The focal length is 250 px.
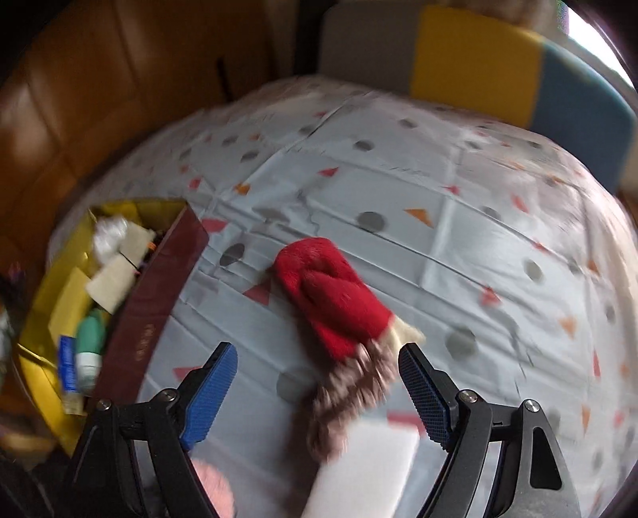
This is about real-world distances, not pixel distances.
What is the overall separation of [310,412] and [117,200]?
20.16 inches

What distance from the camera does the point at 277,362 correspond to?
17.7 cm

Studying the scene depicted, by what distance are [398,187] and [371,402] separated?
9.56 inches

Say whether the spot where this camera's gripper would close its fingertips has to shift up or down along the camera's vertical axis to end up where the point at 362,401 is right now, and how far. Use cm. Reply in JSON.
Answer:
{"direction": "down", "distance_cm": 3.8}

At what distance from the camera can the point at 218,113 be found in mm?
536

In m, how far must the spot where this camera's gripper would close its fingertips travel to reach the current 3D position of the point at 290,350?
0.060

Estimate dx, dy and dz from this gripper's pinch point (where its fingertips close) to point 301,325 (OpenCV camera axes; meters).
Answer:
(-0.014, 0.001, 0.062)

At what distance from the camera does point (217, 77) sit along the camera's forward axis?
2.635 feet

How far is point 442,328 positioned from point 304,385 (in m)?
0.119

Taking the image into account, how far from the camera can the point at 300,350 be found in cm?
18.1

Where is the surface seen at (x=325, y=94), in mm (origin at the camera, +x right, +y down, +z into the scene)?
(20, -440, 468)

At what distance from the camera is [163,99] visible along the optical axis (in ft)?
2.203

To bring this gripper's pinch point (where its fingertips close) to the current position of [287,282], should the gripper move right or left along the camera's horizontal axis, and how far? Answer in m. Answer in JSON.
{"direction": "left", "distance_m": 0.024}

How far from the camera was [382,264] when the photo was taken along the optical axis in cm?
21.7

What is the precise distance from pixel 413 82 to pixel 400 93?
63 millimetres

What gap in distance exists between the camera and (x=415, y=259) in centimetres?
21.7

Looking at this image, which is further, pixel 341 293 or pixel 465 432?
pixel 341 293

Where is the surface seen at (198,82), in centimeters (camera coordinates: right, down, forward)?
(-53.8, -89.1, 75.0)

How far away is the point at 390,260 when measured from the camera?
0.219 metres

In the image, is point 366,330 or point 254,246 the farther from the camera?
point 254,246

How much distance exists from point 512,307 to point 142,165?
2.299 feet

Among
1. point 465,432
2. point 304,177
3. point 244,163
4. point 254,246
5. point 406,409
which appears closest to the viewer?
point 465,432

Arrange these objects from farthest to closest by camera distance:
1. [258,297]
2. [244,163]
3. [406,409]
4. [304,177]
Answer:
[244,163] → [304,177] → [258,297] → [406,409]

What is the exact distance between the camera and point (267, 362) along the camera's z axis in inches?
6.98

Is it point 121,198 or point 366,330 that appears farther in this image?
point 121,198

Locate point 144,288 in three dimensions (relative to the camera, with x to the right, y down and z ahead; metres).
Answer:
(-0.140, 0.008, 0.164)

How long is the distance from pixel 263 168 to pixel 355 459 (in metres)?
0.340
